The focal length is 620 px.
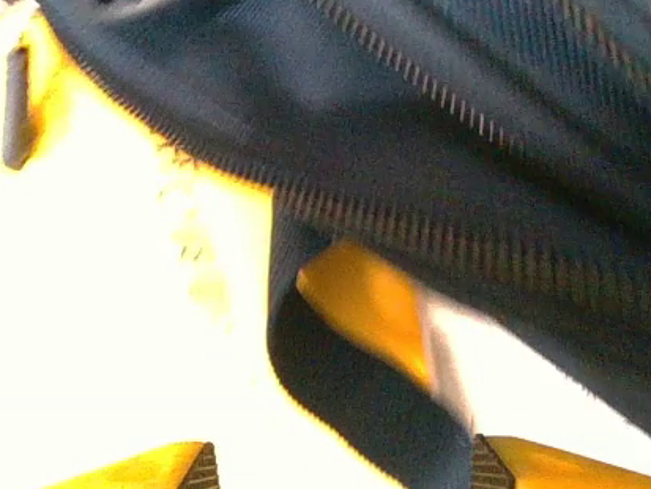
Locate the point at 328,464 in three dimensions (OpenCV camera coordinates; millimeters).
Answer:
(1, 54, 151)

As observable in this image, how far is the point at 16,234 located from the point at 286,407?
8.7 centimetres

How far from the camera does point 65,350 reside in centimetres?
16.6

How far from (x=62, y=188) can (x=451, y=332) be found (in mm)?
107

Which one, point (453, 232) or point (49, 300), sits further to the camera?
point (49, 300)

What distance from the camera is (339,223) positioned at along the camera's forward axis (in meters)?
0.094

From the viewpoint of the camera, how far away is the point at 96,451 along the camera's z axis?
166 millimetres

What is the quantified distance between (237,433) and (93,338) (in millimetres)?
46

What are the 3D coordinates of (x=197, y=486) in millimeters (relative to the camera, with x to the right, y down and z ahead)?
(-18, 33, 86)

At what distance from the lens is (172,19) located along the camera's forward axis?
0.108m

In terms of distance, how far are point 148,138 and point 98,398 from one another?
0.070 meters

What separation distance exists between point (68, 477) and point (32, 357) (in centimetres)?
3.4

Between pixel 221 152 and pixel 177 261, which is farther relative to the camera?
pixel 177 261

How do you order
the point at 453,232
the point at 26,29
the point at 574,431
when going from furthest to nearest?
the point at 26,29 > the point at 574,431 > the point at 453,232

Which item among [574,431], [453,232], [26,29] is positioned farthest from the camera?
[26,29]

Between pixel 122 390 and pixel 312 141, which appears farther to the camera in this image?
pixel 122 390

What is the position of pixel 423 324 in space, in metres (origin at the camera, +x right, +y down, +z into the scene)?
(0.022, 0.018, 0.141)

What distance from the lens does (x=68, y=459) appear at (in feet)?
0.554

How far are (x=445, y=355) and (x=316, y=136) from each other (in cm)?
6.8

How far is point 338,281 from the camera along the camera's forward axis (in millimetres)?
138

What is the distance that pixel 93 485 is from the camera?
76 mm

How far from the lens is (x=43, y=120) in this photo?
6.40 inches

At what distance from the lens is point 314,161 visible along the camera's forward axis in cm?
9.7
